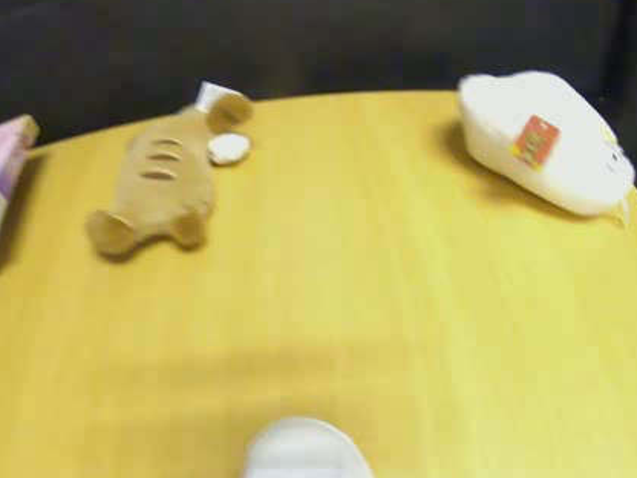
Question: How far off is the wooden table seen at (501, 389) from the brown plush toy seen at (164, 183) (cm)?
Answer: 36.2 centimetres.

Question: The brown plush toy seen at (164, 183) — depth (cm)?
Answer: 46.9 centimetres.

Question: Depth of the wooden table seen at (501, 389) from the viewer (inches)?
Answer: 13.2 inches.

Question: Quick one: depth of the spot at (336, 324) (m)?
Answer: 0.392 metres.

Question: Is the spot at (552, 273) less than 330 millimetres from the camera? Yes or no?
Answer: No.

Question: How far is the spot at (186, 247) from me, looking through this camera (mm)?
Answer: 475 millimetres.

